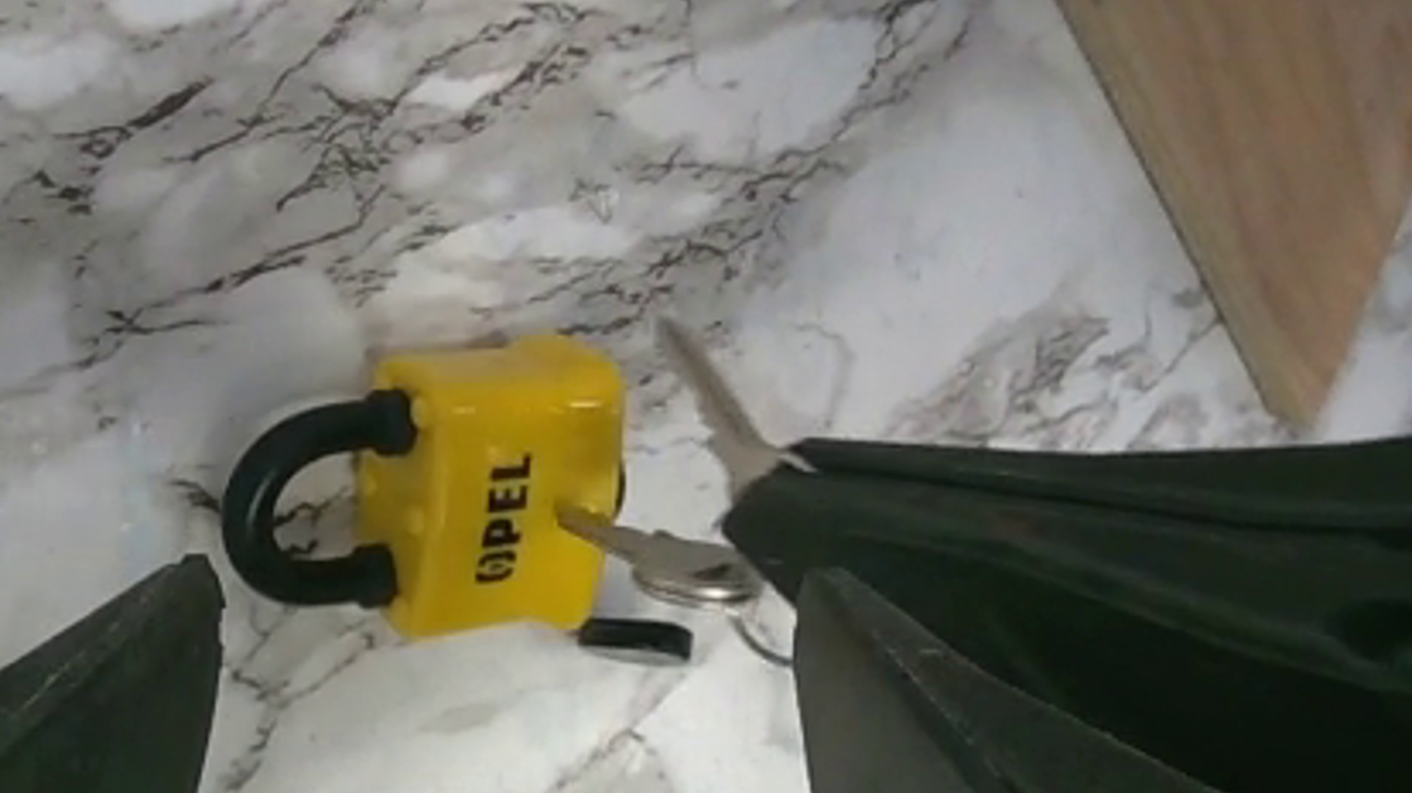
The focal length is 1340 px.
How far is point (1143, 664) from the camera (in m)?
0.14
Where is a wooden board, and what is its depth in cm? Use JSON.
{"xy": [1283, 90], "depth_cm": 40.5}
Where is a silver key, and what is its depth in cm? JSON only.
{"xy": [688, 572], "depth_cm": 20.1}
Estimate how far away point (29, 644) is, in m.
0.19
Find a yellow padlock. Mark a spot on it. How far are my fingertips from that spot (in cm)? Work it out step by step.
Where the fingertips would meet: pixel (509, 602), depth ~ 14.9 cm
Yellow padlock: pixel (470, 442), depth ~ 20.6 cm
Forward = object depth - fingertip depth = 20.6 - 14.9 = 5.7 cm
Right of the fingertips ~ -0.8 cm
Down from the fingertips ~ -1.7 cm
Straight-line distance = sqrt(forward**2 + right**2 + down**2) = sqrt(5.7**2 + (-0.8)**2 + (-1.7)**2) = 6.0 cm
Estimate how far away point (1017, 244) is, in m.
0.35
